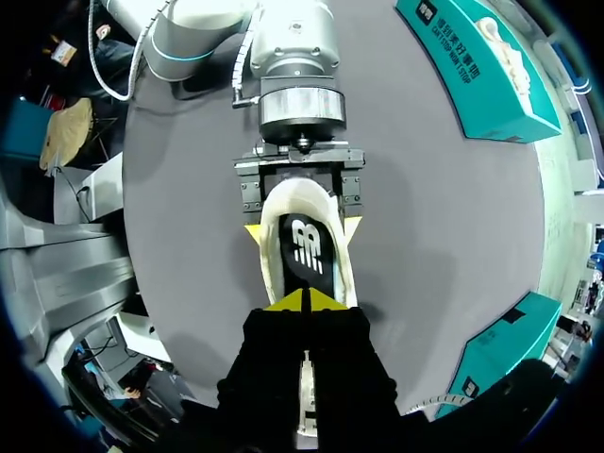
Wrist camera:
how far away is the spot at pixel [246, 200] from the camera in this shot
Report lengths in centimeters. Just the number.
19.8
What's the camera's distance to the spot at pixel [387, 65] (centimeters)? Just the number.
24.0
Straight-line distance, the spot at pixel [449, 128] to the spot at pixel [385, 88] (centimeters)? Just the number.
12.5
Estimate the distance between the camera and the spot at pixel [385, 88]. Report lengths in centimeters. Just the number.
24.2
